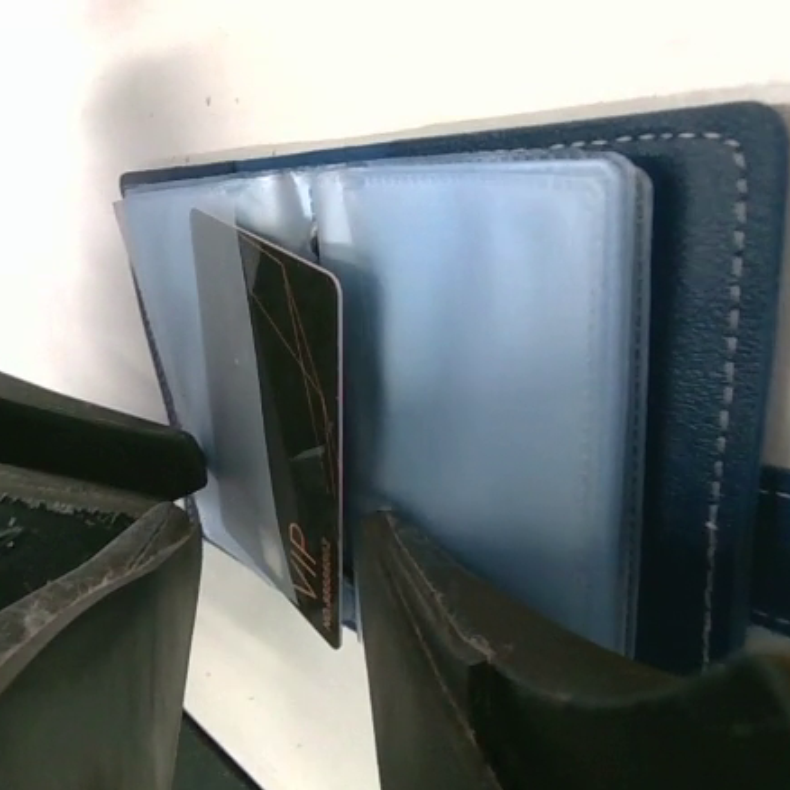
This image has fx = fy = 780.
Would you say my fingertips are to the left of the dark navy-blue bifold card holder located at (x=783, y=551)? yes
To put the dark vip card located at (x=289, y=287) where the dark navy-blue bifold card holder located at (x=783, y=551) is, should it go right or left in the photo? right
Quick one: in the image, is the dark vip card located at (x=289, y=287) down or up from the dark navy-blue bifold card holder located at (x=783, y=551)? up
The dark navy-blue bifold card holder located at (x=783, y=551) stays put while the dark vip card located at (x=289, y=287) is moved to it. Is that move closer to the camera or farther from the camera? closer
